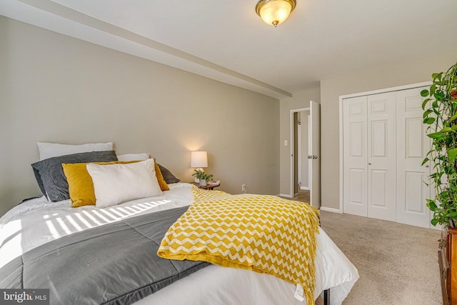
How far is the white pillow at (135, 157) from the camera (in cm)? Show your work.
Edge pixels: (117, 158), (149, 156)
True span ≈ 36.6 cm
Span in the image = √((149 - 117)² + (158 - 156)²) = 32 px
Focal length ≈ 210 px
Depth = focal length · true span / span in the image = 210 · 36.6 / 32 = 240.2 cm
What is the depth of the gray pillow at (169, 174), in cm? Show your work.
Edge pixels: (157, 163), (178, 182)
True span ≈ 34.2 cm
Span in the image = √((178 - 157)² + (182 - 163)²) = 28 px
Depth = focal length · true span / span in the image = 210 · 34.2 / 28 = 256.5 cm
